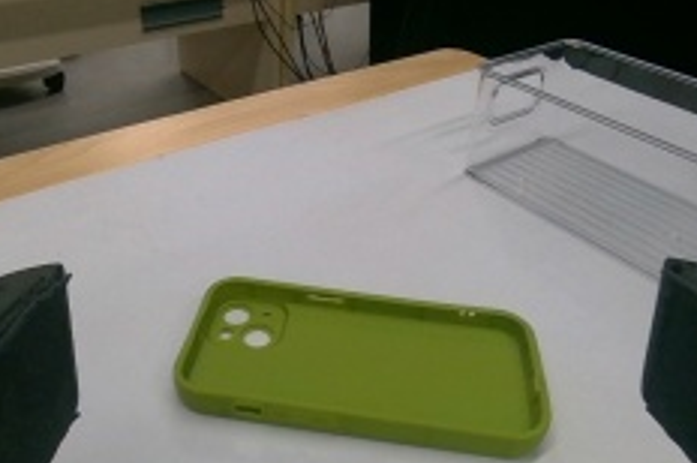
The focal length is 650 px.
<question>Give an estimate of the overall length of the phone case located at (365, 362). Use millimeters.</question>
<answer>153 mm</answer>
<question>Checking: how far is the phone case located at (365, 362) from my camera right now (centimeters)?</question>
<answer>28.9 cm</answer>
